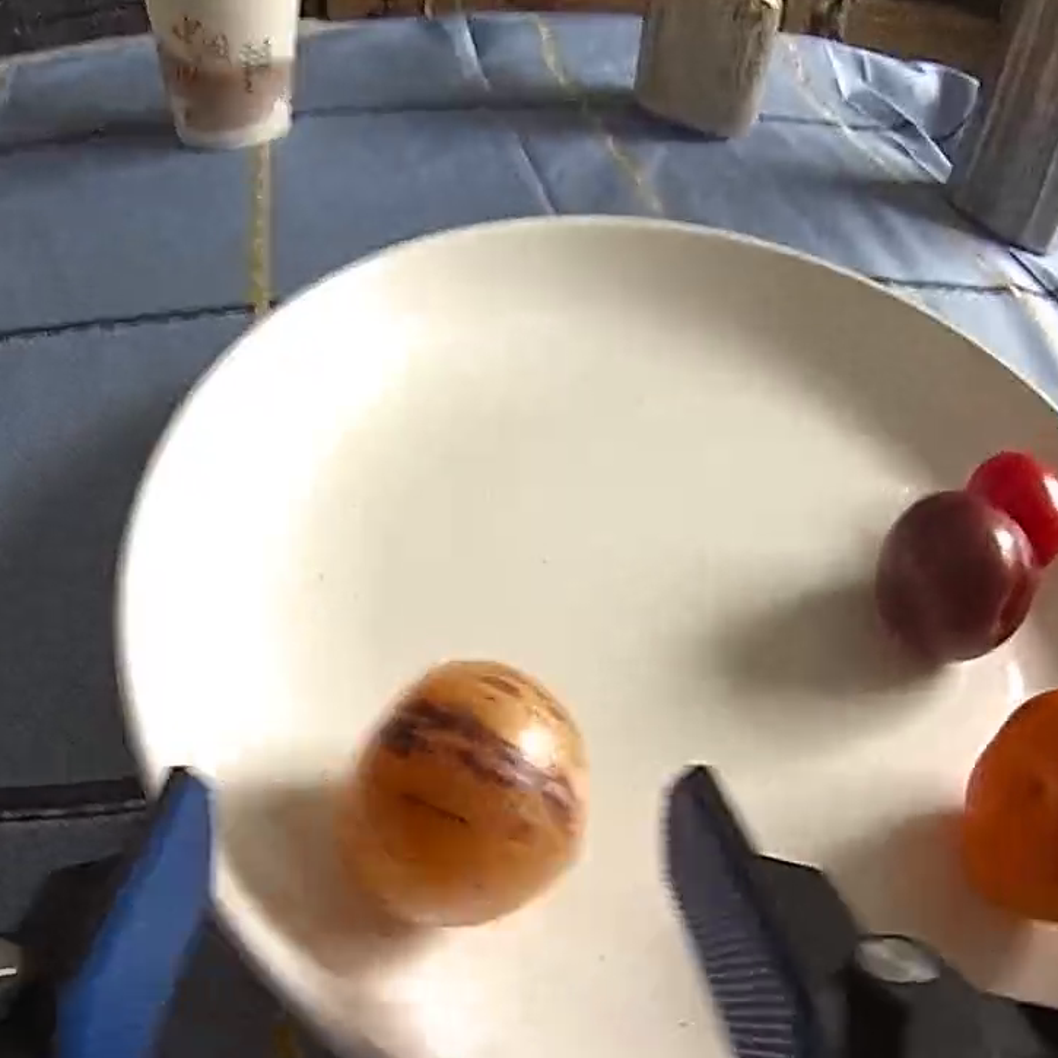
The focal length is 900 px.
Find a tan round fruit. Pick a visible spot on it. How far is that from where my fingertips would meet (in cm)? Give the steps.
Where the fingertips would meet: at (435, 796), depth ≈ 13.1 cm
Tan round fruit: at (461, 815), depth ≈ 12.1 cm
Forward = object depth - fingertip depth = 12.1 - 13.1 = -1.0 cm
Right of the fingertips ≈ 0.4 cm
Down from the fingertips ≈ 0.0 cm
Straight-line distance = √(forward² + right² + down²) = √((-1.0)² + 0.4² + 0.0²) = 1.1 cm
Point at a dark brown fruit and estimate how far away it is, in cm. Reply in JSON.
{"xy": [956, 565], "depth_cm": 16.9}
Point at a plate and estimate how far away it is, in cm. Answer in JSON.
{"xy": [623, 460], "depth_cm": 22.8}
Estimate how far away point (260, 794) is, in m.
0.149
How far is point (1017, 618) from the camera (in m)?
0.171
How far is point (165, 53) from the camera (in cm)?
32.5
